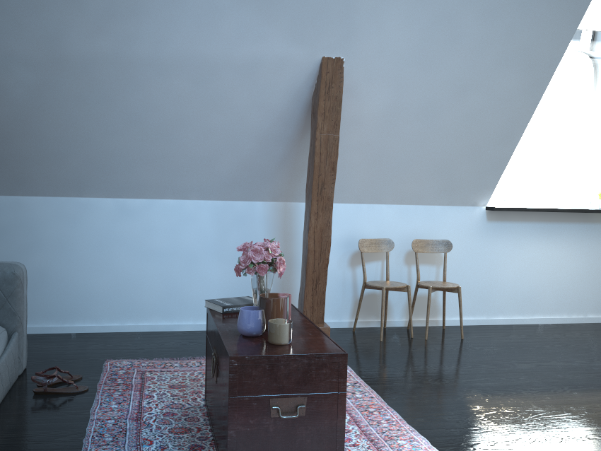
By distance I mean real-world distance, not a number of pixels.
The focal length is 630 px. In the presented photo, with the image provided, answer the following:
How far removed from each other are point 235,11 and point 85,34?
85 cm

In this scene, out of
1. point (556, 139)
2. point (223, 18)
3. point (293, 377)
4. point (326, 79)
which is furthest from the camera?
point (556, 139)

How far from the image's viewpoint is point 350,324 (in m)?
4.82

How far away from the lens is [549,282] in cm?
521

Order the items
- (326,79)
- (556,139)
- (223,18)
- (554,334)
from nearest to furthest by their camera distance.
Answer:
(223,18) → (326,79) → (554,334) → (556,139)

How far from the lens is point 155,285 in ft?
14.7

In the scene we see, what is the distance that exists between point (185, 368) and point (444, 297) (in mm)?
2161

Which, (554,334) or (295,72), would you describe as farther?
(554,334)

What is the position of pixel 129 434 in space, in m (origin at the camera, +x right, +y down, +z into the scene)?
(-0.73, 0.89, 2.65)

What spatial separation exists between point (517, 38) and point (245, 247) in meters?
2.37

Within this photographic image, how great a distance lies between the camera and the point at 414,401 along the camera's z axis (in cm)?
322

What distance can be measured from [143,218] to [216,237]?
54 centimetres

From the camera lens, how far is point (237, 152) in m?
4.25

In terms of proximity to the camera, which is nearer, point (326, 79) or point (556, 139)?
point (326, 79)

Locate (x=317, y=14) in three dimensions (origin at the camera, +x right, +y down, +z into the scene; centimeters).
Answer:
(10, -122, 363)

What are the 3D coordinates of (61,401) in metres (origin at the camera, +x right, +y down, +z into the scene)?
(-1.16, 0.85, 3.02)

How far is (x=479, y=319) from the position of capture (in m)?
5.07

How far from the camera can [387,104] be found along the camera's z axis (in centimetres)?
416

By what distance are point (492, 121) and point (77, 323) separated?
3.23 m

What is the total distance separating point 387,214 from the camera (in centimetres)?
484

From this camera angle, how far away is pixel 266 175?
4437 mm

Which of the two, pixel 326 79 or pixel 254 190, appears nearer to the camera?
pixel 326 79

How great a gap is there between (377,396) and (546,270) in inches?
101
